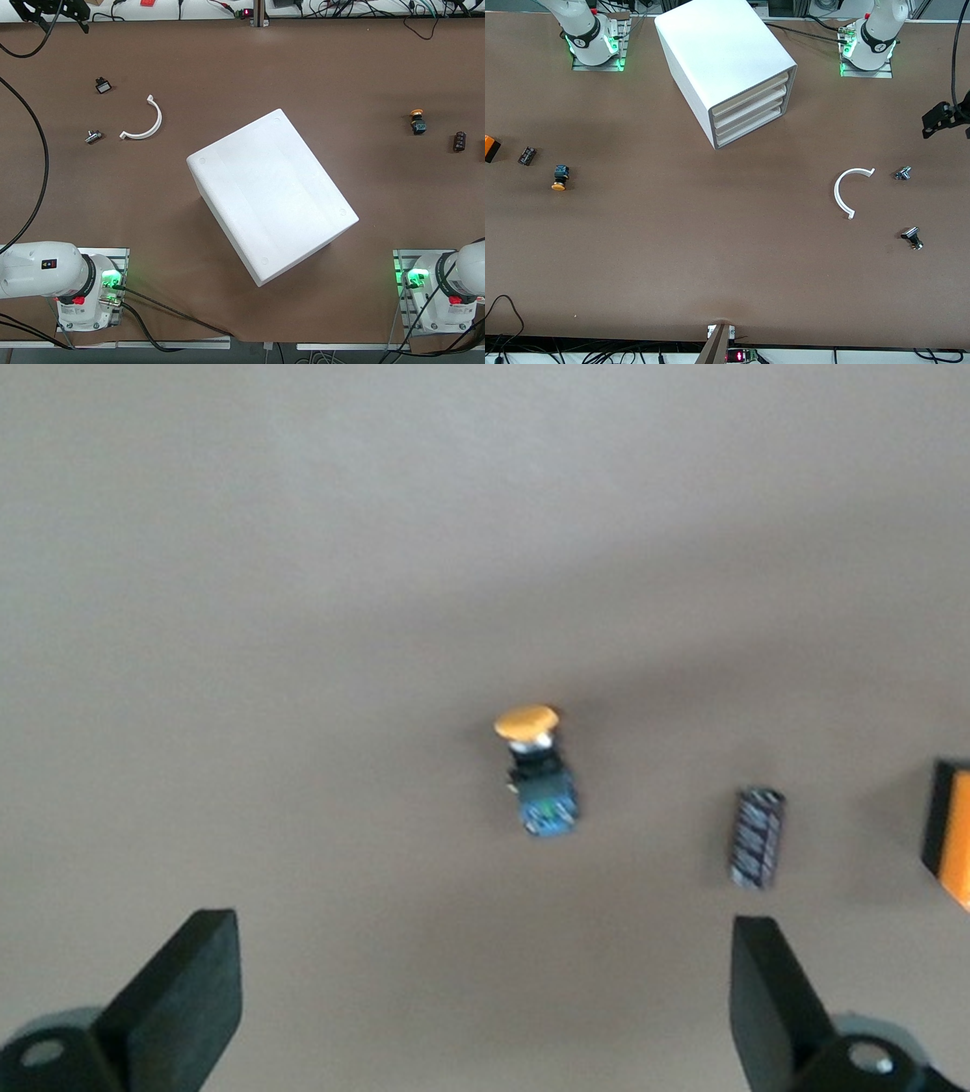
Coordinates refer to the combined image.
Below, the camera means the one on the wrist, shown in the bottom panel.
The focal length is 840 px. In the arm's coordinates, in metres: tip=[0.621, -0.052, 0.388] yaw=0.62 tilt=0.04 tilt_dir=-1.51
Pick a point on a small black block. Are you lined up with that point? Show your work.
Small black block: pixel (761, 837)
Where the gripper would land: (538, 636)
Error right in the picture ≈ 0.143 m
Error up in the picture ≈ -0.129 m
Picture right, in the arm's axes = (cos(yaw), sin(yaw)) = (cos(0.62), sin(0.62)) = (0.814, 0.581)
Picture up, in the arm's axes = (-sin(yaw), cos(yaw)) = (-0.581, 0.814)
Move = error right * picture right + error up * picture up = 0.143 * (0.814, 0.581) + (-0.129) * (-0.581, 0.814) = (0.191, -0.022) m
Target = tip + move = (0.621, -0.052) + (0.191, -0.022) = (0.812, -0.074) m
Distance to move = sqrt(0.191^2 + (-0.022)^2) = 0.192 m
Lined up (within 0.02 m)? 0.192 >= 0.02, so no
